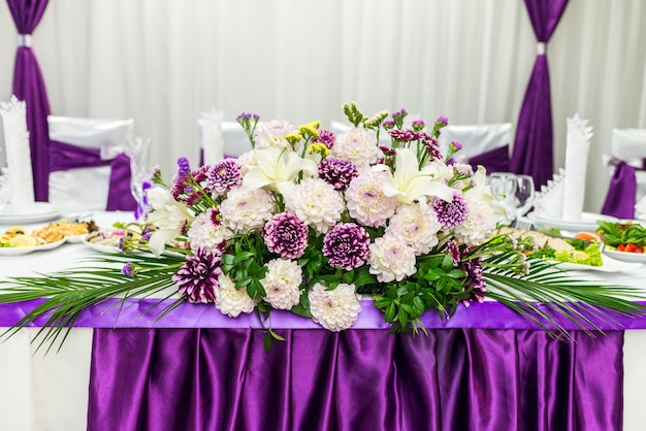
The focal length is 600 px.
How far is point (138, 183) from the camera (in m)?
1.777
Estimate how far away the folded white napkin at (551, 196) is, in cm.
194.2
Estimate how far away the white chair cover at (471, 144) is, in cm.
298.4
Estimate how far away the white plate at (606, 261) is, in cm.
127.9
